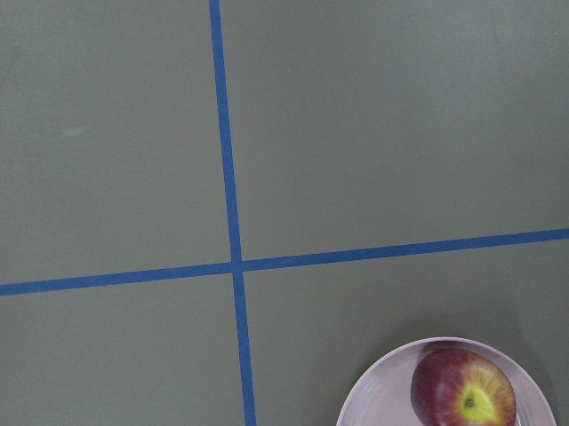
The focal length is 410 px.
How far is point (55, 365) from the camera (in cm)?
37.7
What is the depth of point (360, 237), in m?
0.40
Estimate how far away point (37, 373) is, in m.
0.38
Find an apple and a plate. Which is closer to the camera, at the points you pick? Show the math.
Apple: pixel (461, 398), depth ≈ 31.7 cm
Plate: pixel (372, 406), depth ≈ 37.4 cm
Comparison: 31.7 < 37.4
Answer: apple
